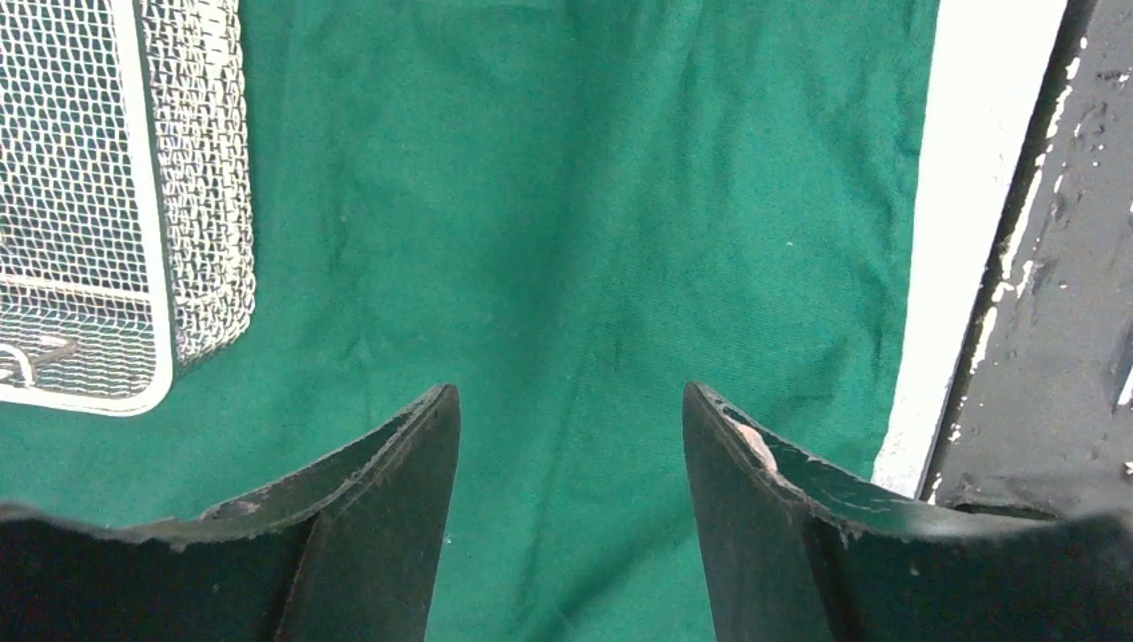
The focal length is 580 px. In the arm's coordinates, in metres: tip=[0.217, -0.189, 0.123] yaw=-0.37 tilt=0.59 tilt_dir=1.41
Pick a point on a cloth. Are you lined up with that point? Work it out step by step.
Cloth: pixel (584, 190)
Going straight down, the gripper lands at: (605, 289)
Offset right in the picture ≈ -0.008 m
Offset up in the picture ≈ 0.043 m
Picture right, in the arm's axes = (cos(yaw), sin(yaw)) = (cos(-0.37), sin(-0.37)) = (0.932, -0.362)
Picture up, in the arm's axes = (-sin(yaw), cos(yaw)) = (0.362, 0.932)
Move = offset right × picture right + offset up × picture up = -0.008 × (0.932, -0.362) + 0.043 × (0.362, 0.932) = (0.008, 0.043) m
Target = tip + move = (0.217, -0.189) + (0.008, 0.043) = (0.225, -0.146) m
Length of the move = √(0.008² + 0.043²) = 0.044 m
Lined up (within 0.02 m)? 0.044 ≥ 0.02, so no
